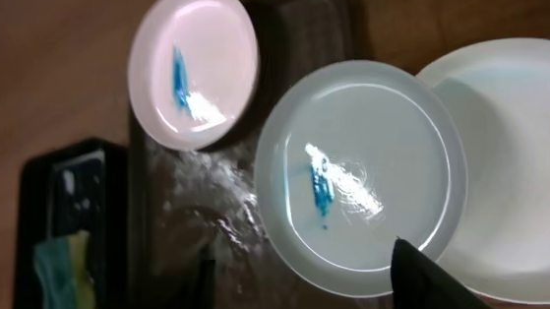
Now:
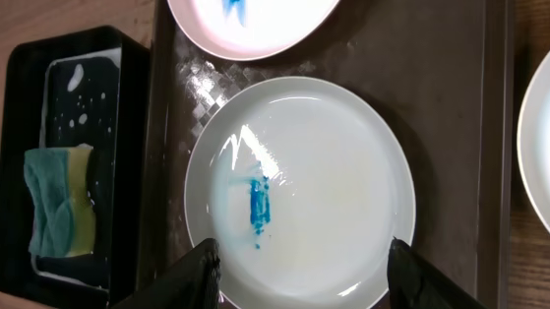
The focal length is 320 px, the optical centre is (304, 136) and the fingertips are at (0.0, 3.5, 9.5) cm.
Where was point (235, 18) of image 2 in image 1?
[185, 116]
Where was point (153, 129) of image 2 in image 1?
[135, 208]
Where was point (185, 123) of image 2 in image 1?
[158, 202]
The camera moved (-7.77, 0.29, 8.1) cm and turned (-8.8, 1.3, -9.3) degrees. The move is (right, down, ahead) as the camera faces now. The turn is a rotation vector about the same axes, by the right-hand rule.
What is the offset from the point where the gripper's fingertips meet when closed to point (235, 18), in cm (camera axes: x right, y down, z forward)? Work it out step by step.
In image 1: (185, 116)
Lens distortion: small
Without the rotation = (185, 116) rotated by (8.8, -1.3, 9.3) degrees = (182, 45)
Shift in x = 182 − 235 = -53 px
Pixels from centre = 182 − 304 = -122 px
Depth = (focal length × move right − pixels from centre × move ahead) ÷ shift = (320 × (-7.77) − (-122) × 8.1) ÷ (-53) = (-2486.4 − (-988.2)) ÷ (-53) = -1498.2 ÷ (-53) = 28.3 cm
Right of the camera = (x − centre x) × depth ÷ focal length = (235 − 304) × 28.3 ÷ 320 = -6.1 cm
Down from the camera = (y − centre y) × depth ÷ focal length = (18 − 136) × 28.3 ÷ 320 = -10.4 cm
From the fingertips = (right, down, depth) − fingertips = (-6.1, -10.4, 28.3) − (0.0, 3.5, 9.5) = (-6.1, -13.9, 18.8) cm
If I closed now, would that point be between the fingertips? no
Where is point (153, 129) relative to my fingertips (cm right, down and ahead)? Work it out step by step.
In image 1: (135, 208)
Lens distortion: small, but the parallax is too slight for a reliable depth
Depth ≈ 30.2 cm
Right of the camera = (x − centre x) × depth ÷ focal length = (153 − 304) × 30.2 ÷ 320 = -14.3 cm
Down from the camera = (y − centre y) × depth ÷ focal length = (129 − 136) × 30.2 ÷ 320 = -0.7 cm
From the fingertips = (right, down, depth) − fingertips = (-14.3, -0.7, 30.2) − (0.0, 3.5, 9.5) = (-14.3, -4.2, 20.7) cm
If I closed now, would that point be between the fingertips? no
